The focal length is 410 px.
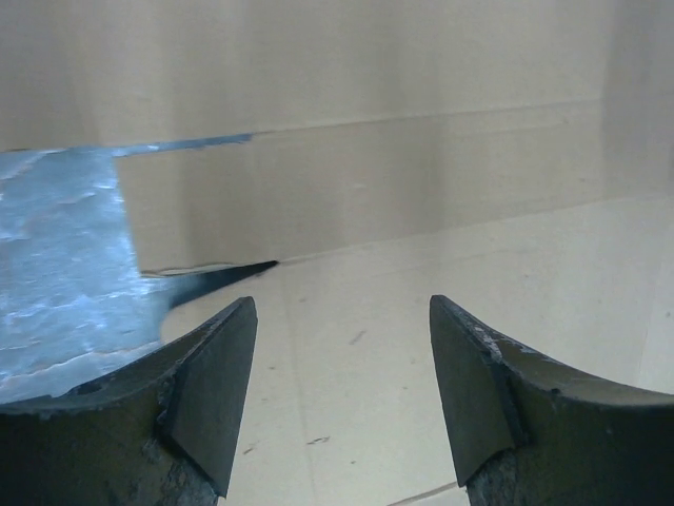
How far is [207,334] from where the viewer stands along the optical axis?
0.11 meters

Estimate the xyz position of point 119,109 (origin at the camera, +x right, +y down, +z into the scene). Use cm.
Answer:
(-9.2, -5.9, 16.7)

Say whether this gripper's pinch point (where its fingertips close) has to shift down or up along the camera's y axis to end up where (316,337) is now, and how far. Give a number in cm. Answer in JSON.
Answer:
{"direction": "down", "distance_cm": 2.6}

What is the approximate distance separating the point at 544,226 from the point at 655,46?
0.12 metres

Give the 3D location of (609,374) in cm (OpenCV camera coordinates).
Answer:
(19.3, 8.9, 29.5)

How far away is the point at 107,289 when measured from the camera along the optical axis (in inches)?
7.25

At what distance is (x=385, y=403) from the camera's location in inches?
9.52

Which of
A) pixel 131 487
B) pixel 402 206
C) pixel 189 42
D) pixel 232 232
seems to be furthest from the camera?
pixel 402 206

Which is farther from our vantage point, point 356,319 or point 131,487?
point 356,319

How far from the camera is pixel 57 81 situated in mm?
159

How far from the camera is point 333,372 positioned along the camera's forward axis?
22.6 centimetres

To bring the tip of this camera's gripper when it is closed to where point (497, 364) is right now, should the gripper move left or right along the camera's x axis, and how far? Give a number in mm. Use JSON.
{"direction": "right", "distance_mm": 34}

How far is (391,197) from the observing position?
0.690ft

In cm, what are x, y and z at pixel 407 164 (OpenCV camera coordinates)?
(3.2, -4.4, 20.8)

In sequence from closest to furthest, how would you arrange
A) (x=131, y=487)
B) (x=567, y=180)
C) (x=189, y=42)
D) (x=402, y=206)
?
(x=131, y=487), (x=189, y=42), (x=402, y=206), (x=567, y=180)

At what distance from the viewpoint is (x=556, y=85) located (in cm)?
22.1

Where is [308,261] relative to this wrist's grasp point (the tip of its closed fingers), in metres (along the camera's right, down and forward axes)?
(-0.015, -0.014, 0.057)

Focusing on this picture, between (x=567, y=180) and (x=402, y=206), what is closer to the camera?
(x=402, y=206)

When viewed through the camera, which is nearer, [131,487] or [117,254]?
[131,487]

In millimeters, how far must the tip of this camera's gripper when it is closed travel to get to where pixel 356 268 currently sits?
67

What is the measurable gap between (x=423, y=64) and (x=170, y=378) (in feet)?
0.59

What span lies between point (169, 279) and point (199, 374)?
0.367 feet

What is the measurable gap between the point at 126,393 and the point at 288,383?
15.7 cm

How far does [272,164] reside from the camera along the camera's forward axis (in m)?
0.19

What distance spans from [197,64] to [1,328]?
14.1cm

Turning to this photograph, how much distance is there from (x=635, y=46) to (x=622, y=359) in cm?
20.9

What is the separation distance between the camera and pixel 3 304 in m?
0.17
